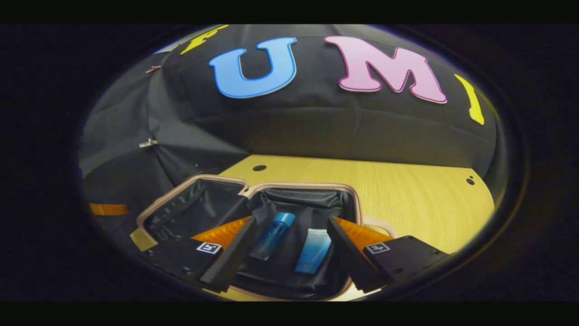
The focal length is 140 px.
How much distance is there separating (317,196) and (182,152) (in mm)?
616

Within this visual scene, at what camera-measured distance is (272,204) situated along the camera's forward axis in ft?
1.106

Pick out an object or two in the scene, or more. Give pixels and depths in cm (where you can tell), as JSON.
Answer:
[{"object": "yellow wooden table", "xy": [407, 194]}, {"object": "pale blue tube", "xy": [313, 257], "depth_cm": 19.9}, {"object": "slim blue bottle", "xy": [272, 235], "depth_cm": 25.0}]

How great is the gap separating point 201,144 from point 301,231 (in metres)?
0.573

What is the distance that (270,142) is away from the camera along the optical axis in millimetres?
566

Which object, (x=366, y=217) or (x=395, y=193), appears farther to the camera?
(x=395, y=193)

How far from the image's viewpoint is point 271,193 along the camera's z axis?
0.323m

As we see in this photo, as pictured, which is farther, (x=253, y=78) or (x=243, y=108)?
(x=243, y=108)

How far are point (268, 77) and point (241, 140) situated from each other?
34.9 centimetres

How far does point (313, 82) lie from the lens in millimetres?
309

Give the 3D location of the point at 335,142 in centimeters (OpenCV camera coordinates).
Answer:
(16.6, -12.8, 46.8)

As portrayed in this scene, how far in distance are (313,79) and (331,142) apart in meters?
0.267

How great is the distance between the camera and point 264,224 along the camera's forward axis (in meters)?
0.287

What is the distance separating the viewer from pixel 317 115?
1.319ft

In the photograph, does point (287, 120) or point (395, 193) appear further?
point (287, 120)

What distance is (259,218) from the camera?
0.305 meters

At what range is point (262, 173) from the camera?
501 millimetres

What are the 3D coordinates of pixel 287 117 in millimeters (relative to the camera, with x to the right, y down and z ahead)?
(-8, -222, 443)
